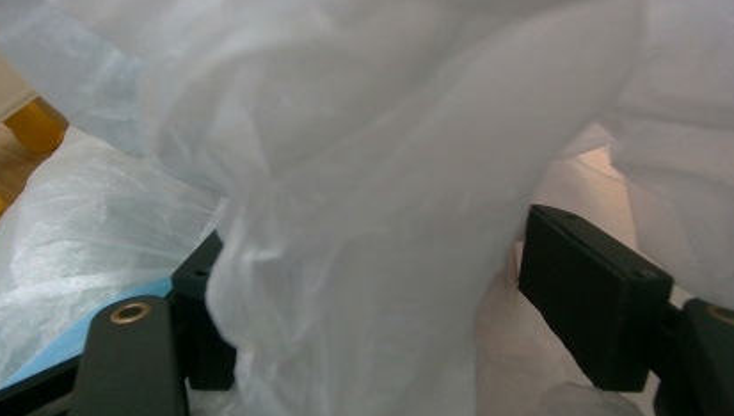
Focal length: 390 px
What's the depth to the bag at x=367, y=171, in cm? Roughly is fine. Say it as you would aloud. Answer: Eight centimetres
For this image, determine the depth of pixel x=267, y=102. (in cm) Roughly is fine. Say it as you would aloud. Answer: Eight centimetres
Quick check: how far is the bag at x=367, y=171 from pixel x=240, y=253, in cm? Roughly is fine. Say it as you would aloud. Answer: Three centimetres
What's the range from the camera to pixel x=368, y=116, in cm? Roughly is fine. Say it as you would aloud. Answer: Eight centimetres
